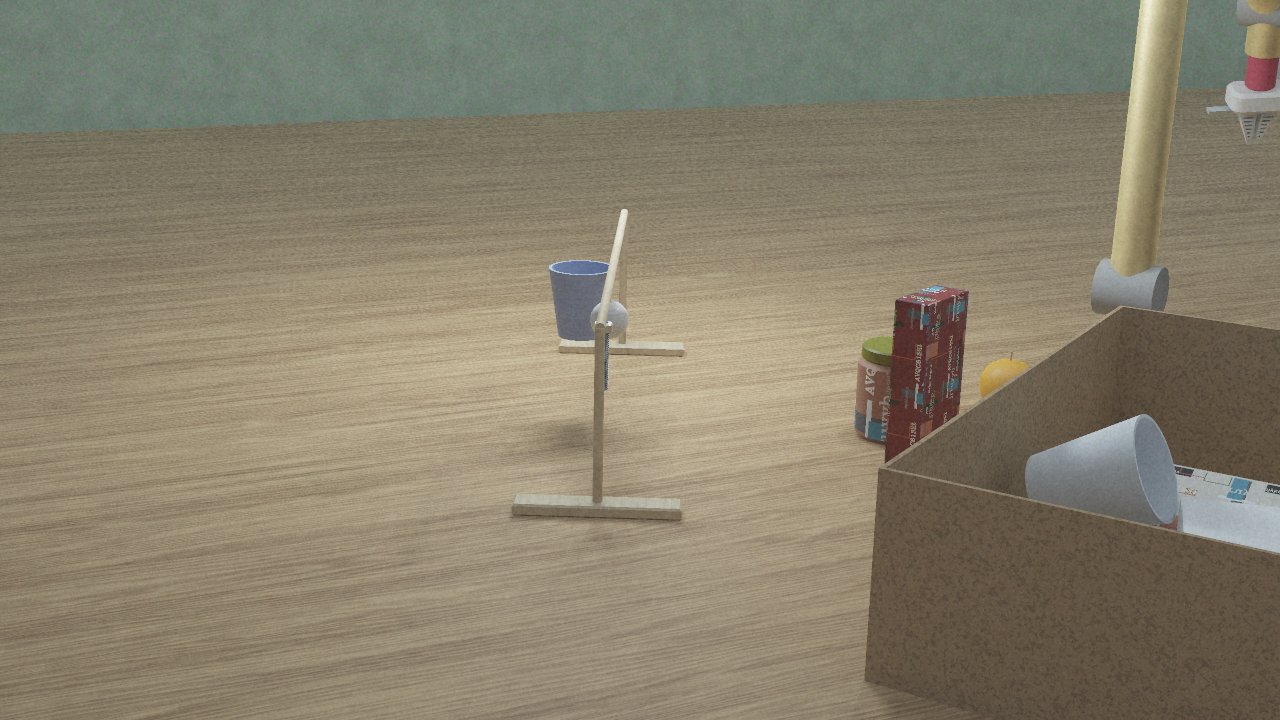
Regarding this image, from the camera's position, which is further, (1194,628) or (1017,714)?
(1017,714)

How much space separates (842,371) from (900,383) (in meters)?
0.40

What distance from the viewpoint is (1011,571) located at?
1.12 metres

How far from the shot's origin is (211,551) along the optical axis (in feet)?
4.65

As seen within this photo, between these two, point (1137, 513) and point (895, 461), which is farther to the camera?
point (1137, 513)

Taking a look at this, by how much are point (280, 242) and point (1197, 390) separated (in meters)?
1.57

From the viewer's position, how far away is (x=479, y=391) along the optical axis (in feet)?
6.19

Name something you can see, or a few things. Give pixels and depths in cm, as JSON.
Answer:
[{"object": "box", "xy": [925, 364], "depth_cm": 157.7}]

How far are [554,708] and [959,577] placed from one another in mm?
305

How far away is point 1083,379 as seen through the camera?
5.133ft

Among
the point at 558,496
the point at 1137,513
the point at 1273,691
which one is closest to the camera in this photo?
the point at 1273,691

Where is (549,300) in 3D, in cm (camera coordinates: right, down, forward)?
(-13.0, -8.6, 231.6)

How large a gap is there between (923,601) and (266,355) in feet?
3.60

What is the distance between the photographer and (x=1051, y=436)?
150.4 centimetres

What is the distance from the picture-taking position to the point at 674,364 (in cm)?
201.3

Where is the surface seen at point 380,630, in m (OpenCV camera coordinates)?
(-0.206, 0.214, 1.273)

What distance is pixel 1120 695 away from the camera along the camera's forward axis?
3.608 ft

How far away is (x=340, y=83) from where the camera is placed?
403.0 cm
